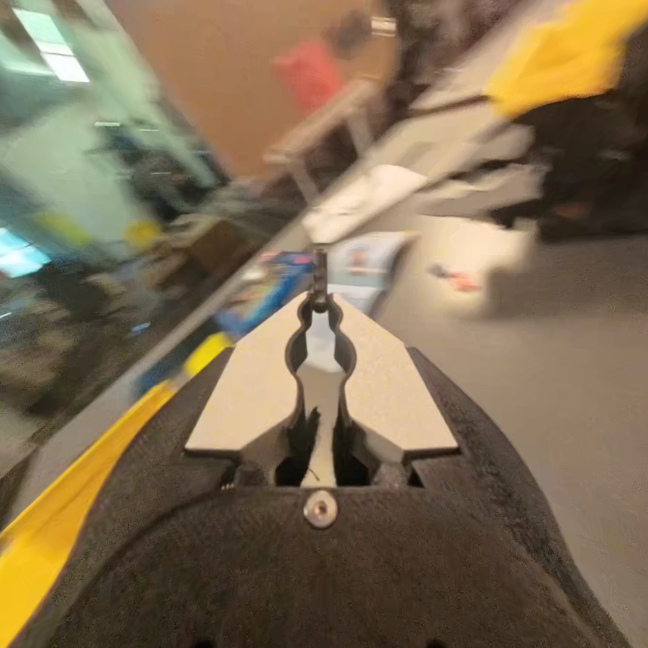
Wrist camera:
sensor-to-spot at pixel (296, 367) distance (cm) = 10.5
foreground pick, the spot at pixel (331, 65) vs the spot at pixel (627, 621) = spot at pixel (627, 621)
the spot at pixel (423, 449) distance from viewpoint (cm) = 6.4
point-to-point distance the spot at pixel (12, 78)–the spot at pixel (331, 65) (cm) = 616.8
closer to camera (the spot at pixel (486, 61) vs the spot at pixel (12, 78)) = spot at pixel (486, 61)
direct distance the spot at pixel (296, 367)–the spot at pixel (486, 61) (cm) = 96.7
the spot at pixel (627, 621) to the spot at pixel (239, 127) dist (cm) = 62.8
